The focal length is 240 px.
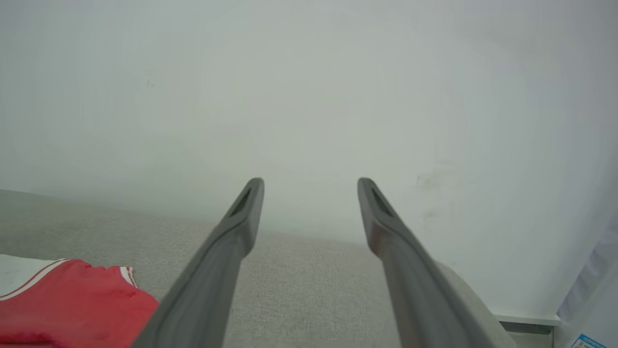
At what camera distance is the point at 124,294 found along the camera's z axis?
0.821ft

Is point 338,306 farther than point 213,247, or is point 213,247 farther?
point 338,306

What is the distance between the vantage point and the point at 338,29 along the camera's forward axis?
0.520 m

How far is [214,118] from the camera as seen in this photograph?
583 mm

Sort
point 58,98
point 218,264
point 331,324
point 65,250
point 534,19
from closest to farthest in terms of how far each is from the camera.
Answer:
1. point 218,264
2. point 331,324
3. point 65,250
4. point 534,19
5. point 58,98

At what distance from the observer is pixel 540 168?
0.575 metres

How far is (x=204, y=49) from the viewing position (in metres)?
0.546

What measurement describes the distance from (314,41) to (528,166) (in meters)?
0.616

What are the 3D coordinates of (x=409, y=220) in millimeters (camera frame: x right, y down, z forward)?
(271, 130, 623)

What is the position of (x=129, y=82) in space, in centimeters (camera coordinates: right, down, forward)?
(-44.3, -22.2, 57.1)

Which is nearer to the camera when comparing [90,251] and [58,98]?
[90,251]

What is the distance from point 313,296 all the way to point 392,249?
0.940ft

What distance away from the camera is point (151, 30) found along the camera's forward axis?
54.0 cm

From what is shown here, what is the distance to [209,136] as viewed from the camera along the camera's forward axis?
59.5 cm

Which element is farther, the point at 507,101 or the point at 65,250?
the point at 507,101

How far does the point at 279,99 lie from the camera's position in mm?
565

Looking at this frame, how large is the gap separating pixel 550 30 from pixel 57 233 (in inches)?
41.06

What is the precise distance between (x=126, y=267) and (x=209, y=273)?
1.094 feet

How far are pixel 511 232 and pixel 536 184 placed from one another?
0.142m

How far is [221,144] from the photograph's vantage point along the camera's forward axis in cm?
59.9

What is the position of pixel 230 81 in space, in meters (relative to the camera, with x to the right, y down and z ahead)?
(-0.185, -0.216, 0.560)

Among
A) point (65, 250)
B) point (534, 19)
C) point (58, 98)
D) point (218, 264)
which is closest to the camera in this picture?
point (218, 264)

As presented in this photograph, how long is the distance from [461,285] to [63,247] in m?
0.641
